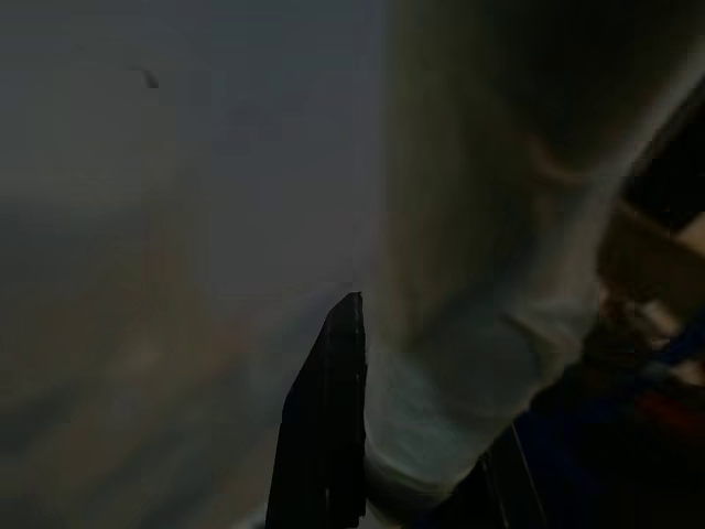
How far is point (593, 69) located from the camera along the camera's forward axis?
53mm

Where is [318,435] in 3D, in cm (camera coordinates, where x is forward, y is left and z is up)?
(6.6, 0.6, -2.5)

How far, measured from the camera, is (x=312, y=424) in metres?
0.067

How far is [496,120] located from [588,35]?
1.3 cm

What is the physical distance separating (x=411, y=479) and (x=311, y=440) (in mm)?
15

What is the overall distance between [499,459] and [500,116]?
0.159ft

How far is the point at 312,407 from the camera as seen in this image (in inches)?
2.72

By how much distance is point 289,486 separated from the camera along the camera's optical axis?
2.44 inches

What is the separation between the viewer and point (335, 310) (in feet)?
0.283

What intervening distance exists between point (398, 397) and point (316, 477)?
1.7 centimetres

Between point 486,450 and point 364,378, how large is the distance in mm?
21

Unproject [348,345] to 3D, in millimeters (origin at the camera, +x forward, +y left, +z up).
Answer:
(78, 1, -14)

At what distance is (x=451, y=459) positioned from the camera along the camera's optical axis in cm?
6.1

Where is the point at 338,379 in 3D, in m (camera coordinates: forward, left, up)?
(0.072, 0.003, -0.019)

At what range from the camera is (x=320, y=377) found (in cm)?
7.3

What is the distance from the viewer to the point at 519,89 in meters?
0.054

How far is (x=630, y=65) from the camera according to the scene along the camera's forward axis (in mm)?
49
